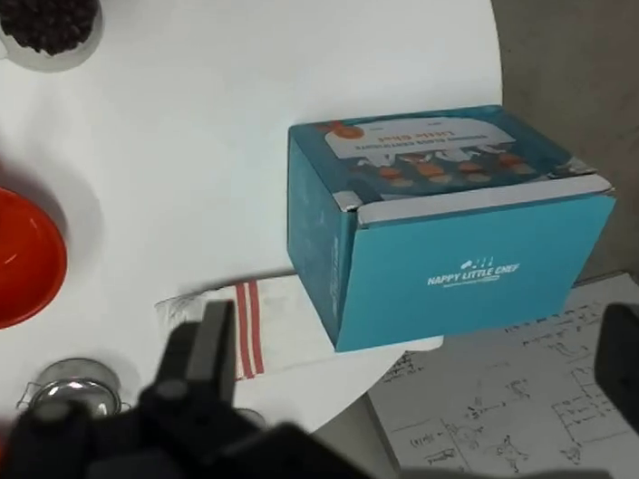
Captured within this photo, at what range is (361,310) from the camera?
0.553 m

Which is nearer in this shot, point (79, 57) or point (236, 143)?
point (79, 57)

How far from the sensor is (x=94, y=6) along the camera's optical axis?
493mm

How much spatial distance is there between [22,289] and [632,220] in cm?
184.9

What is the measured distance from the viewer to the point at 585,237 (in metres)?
0.591

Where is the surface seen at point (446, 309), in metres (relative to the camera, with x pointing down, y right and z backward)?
(0.061, 0.111, -0.588)

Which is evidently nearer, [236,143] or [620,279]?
[236,143]

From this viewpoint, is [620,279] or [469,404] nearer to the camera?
[469,404]

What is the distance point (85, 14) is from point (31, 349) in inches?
15.15

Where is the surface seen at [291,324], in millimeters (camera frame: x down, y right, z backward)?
(101, -34, -784)

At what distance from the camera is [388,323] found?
573mm

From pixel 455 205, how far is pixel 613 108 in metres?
1.435

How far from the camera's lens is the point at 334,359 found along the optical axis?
84.9 cm

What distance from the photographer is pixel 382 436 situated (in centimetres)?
164.2

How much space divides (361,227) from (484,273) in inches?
5.42

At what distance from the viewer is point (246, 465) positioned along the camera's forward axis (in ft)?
0.297

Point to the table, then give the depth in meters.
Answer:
(180, 86), 0.599 meters

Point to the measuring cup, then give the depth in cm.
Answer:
[49, 62], 49.7 cm

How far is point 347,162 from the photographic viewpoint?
0.588 meters
